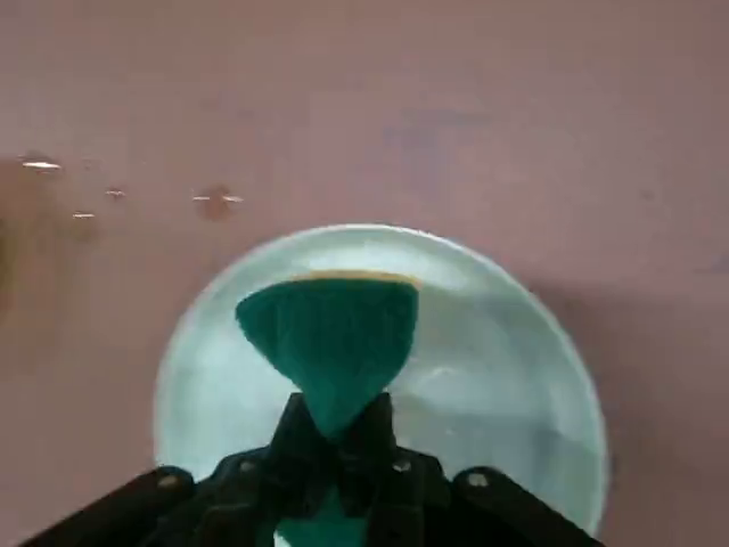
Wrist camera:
How far back from the lens is the sponge at 332,328?
=> 5.3 inches
Which one is deeper in the image, the surface at 693,103 or the surface at 236,433?
=> the surface at 236,433
Which one's further back, the surface at 177,105 or the surface at 631,210?
=> the surface at 177,105
So is the plate at 507,377 further from the camera than 4 inches, would you say?
=> yes
Depth check: is the surface at 706,59 in front of the surface at 18,206 from the camera's point of view?
=> yes
Checking: how far is the surface at 23,184 from my camera right now?
=> 8.7 inches
